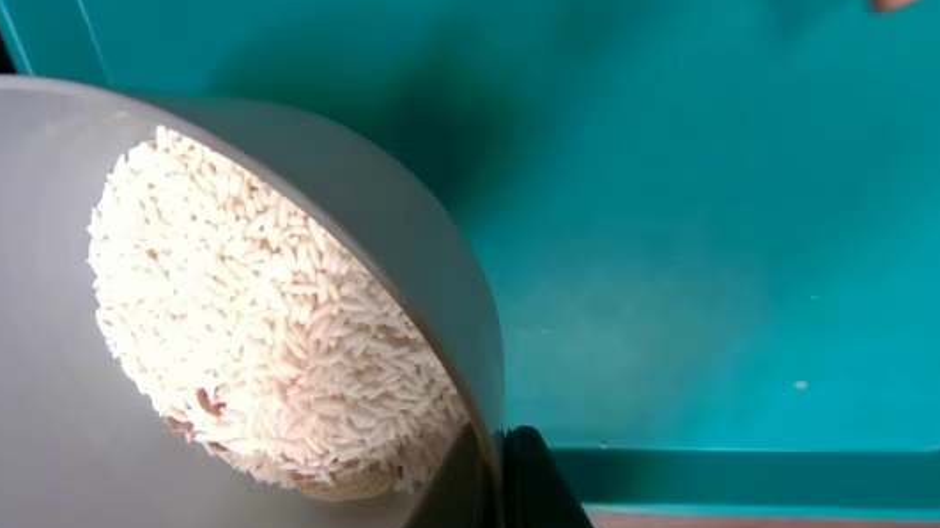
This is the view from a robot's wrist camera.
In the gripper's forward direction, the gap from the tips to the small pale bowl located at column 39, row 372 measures 0.026 metres.
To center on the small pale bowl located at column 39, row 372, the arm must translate left.
